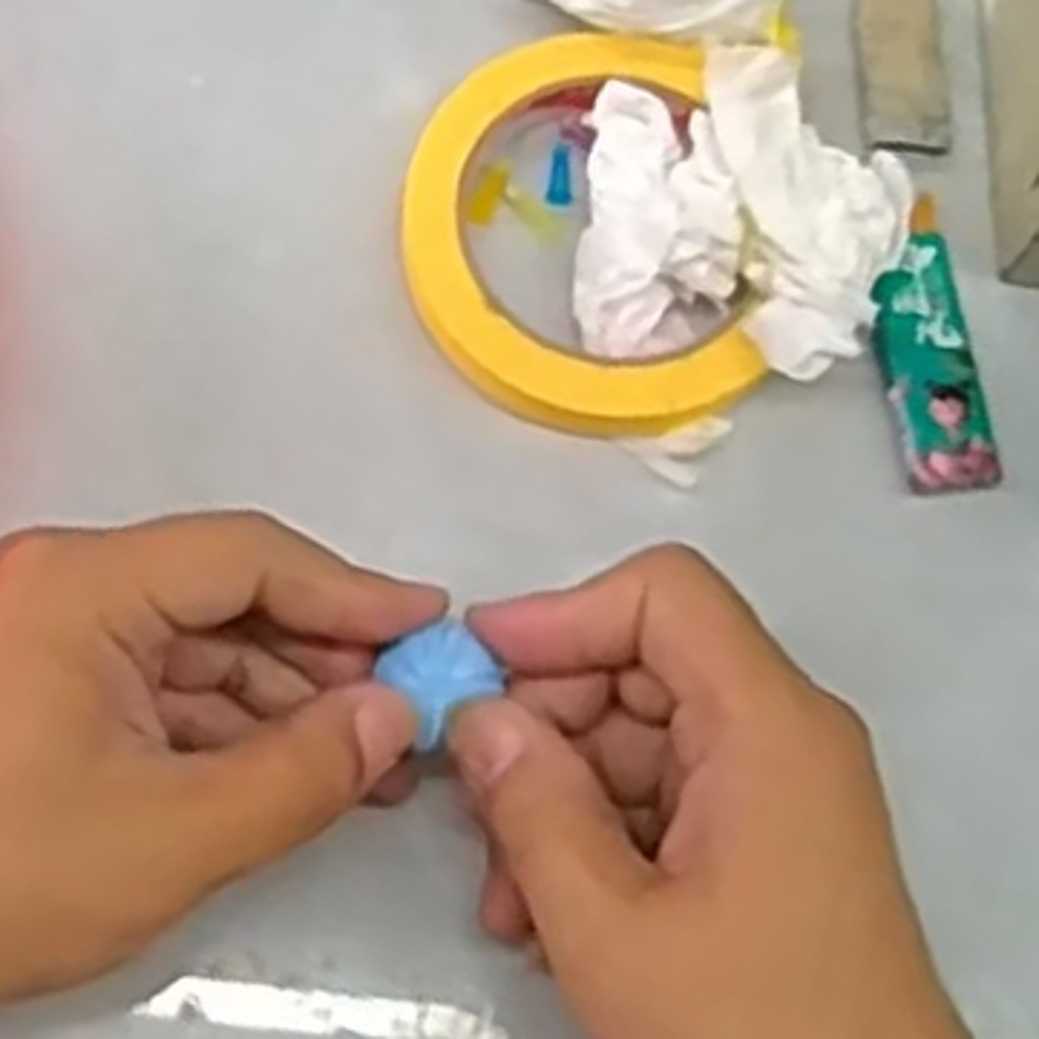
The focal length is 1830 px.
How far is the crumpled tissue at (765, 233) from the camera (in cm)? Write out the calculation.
Endpoints: (586, 205), (915, 205)
Actual size ≈ 8.3 cm
Apparent size = 915 - 586 = 329 px
Depth = focal length · actual size / apparent size = 1830 · 8.3 / 329 = 46.2 cm
